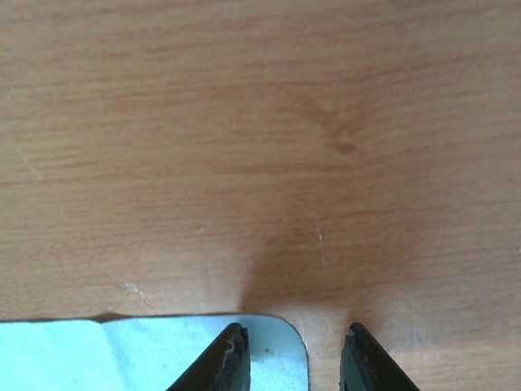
**How far are the fingers' ends from the light blue cleaning cloth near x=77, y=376, in centimetres?**
7 cm

